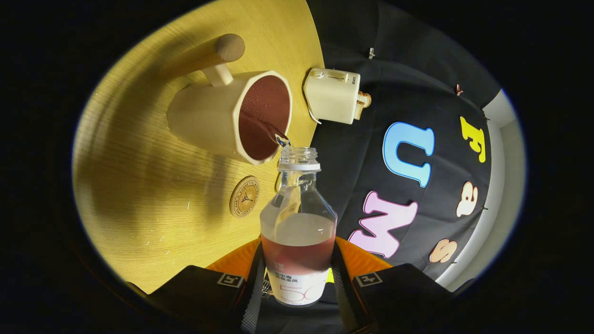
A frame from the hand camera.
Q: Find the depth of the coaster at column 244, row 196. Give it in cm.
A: The depth is 26.5 centimetres.
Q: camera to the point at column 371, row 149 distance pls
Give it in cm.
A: Depth: 64.4 centimetres.
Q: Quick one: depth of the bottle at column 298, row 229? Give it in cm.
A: It's about 9.5 centimetres away.
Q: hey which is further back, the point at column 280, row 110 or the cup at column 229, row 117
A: It's the point at column 280, row 110.
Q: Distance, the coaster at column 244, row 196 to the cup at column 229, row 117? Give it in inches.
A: 8.6 inches or so.
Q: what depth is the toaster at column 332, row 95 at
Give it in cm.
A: It's roughly 37.6 centimetres from the lens.
